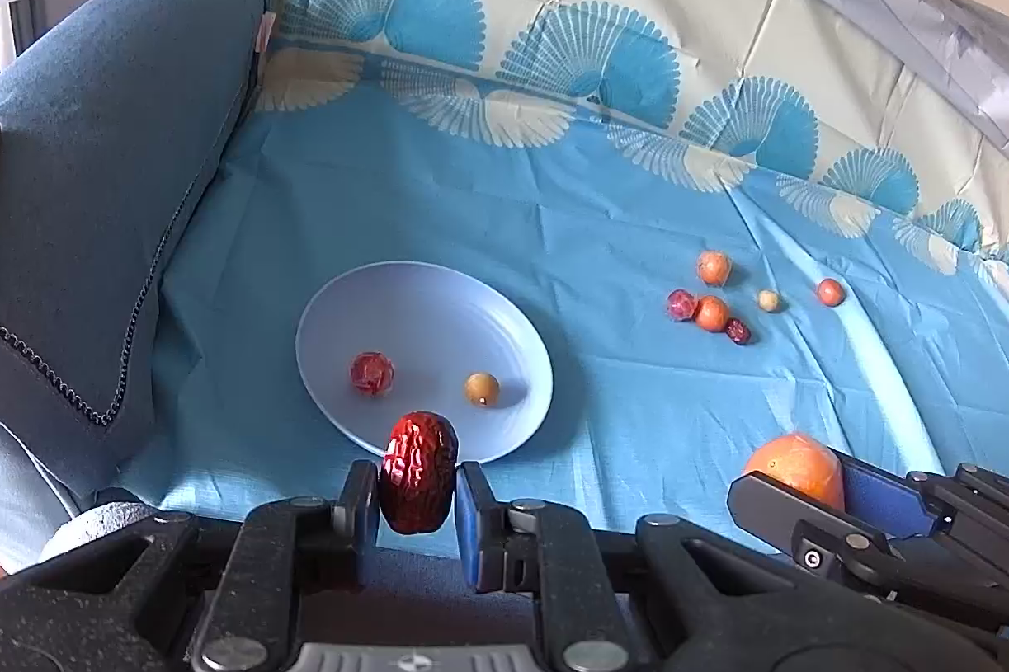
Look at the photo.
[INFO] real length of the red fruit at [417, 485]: 2.9 cm
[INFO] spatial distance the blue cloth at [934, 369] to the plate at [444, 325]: 71.4 cm
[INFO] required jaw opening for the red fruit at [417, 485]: 1.7 cm
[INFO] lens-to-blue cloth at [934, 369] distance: 63.2 cm
